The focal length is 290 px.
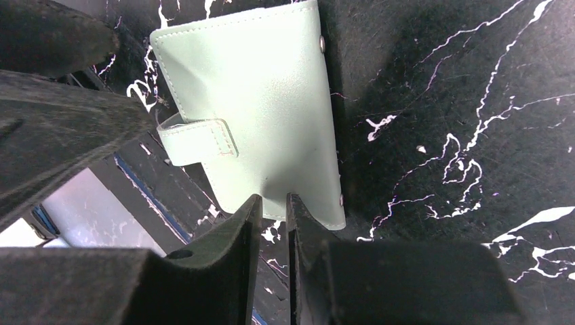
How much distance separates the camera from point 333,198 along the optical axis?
14.1 centimetres

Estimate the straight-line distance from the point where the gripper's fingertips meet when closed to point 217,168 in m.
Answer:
0.034

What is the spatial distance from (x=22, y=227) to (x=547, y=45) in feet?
2.694

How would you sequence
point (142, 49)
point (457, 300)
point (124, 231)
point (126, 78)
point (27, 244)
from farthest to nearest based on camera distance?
point (27, 244), point (124, 231), point (126, 78), point (142, 49), point (457, 300)

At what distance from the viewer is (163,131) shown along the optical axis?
144mm

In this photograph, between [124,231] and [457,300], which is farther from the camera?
[124,231]

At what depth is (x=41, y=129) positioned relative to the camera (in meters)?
0.082

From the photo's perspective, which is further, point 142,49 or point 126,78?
point 126,78

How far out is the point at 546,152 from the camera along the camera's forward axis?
0.098 metres

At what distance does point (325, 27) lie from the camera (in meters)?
0.119

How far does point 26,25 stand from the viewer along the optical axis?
113mm

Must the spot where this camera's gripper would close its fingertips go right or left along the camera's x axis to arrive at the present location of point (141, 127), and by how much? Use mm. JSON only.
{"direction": "left", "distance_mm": 43}

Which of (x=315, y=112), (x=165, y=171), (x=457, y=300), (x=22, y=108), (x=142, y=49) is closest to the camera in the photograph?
(x=457, y=300)

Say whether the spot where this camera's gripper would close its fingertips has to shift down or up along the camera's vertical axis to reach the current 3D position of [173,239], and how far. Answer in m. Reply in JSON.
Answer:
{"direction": "down", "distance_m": 0.052}

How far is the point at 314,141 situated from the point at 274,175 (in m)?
0.029

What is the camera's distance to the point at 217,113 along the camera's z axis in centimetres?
13.7

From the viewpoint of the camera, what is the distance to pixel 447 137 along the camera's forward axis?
11.2 cm

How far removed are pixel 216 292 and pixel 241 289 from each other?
0.037 metres

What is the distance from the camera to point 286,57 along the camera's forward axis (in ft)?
0.374

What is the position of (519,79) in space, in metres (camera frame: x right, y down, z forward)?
(0.074, -0.028, 0.094)

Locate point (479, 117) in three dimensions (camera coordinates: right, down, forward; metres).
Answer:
(0.068, -0.017, 0.104)

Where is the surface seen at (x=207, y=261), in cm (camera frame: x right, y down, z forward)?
(-1.8, 2.1, 6.4)

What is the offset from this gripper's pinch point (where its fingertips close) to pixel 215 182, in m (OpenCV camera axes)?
(-0.032, -0.008, 0.014)

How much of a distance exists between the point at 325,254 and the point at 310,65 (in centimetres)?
9.0

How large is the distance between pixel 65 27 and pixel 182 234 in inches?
7.30

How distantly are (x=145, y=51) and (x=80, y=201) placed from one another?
11.74 inches
